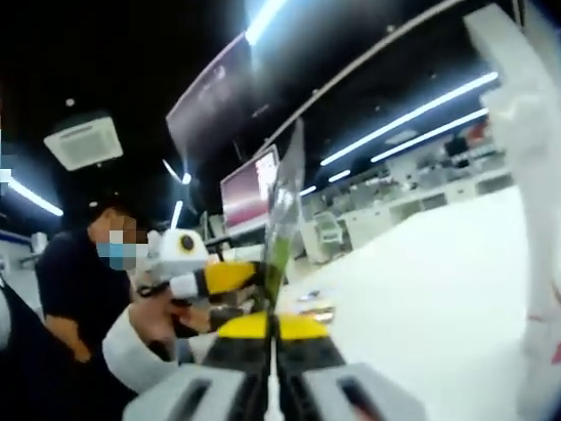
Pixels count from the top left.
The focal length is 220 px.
Distance of the surface at (415, 206) relative to the surface at (171, 98)?

roughly 3.53 m

Which is closer to the camera if you compare the surface at (391, 94) and the surface at (361, 202)?

the surface at (391, 94)

Check whether the surface at (313, 170) lies at a greater depth than the surface at (171, 98).

yep

